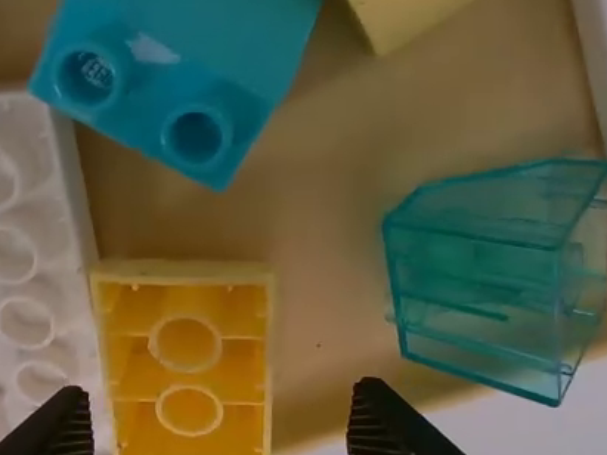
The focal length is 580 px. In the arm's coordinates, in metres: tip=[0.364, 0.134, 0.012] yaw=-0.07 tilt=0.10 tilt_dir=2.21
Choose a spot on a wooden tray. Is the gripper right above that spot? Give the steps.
Wooden tray: at (324, 275)
Where the gripper would land: (227, 351)
Gap right in the picture ~ 0.019 m
Gap up in the picture ~ 0.008 m
Picture right, in the arm's axes = (cos(yaw), sin(yaw)) = (cos(-0.07), sin(-0.07)) = (0.998, -0.070)
Picture up, in the arm's axes = (-sin(yaw), cos(yaw)) = (0.070, 0.998)
Move = gap right * picture right + gap up * picture up = 0.019 * (0.998, -0.070) + 0.008 * (0.070, 0.998) = (0.020, 0.007) m
New position = tip + move = (0.364, 0.134) + (0.020, 0.007) = (0.384, 0.141) m
Distance to move = sqrt(0.020**2 + 0.007**2) = 0.021 m
Lined up (within 0.02 m)? 0.021 >= 0.02, so no
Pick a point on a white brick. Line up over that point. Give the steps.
White brick: at (8, 247)
Where the gripper would land: (227, 351)
Gap right in the picture ~ -0.042 m
Gap up in the picture ~ 0.019 m
Picture right, in the arm's axes = (cos(yaw), sin(yaw)) = (cos(-0.07), sin(-0.07)) = (0.998, -0.070)
Picture up, in the arm's axes = (-sin(yaw), cos(yaw)) = (0.070, 0.998)
Move = gap right * picture right + gap up * picture up = -0.042 * (0.998, -0.070) + 0.019 * (0.070, 0.998) = (-0.041, 0.022) m
New position = tip + move = (0.364, 0.134) + (-0.041, 0.022) = (0.323, 0.156) m
Distance to move = sqrt((-0.041)**2 + 0.022**2) = 0.047 m
Lined up before the move (within 0.02 m)? 0.047 >= 0.02, so no
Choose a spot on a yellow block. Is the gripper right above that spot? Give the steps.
Yellow block: at (185, 370)
Where the gripper would land: (227, 351)
Gap right in the picture ~ -0.009 m
Gap up in the picture ~ -0.004 m
Picture right, in the arm's axes = (cos(yaw), sin(yaw)) = (cos(-0.07), sin(-0.07)) = (0.998, -0.070)
Picture up, in the arm's axes = (-sin(yaw), cos(yaw)) = (0.070, 0.998)
Move = gap right * picture right + gap up * picture up = -0.009 * (0.998, -0.070) + (-0.004) * (0.070, 0.998) = (-0.009, -0.003) m
New position = tip + move = (0.364, 0.134) + (-0.009, -0.003) = (0.355, 0.131) m
Distance to move = sqrt((-0.009)**2 + (-0.003)**2) = 0.009 m
Lined up (within 0.02 m)? 0.009 < 0.02, so yes
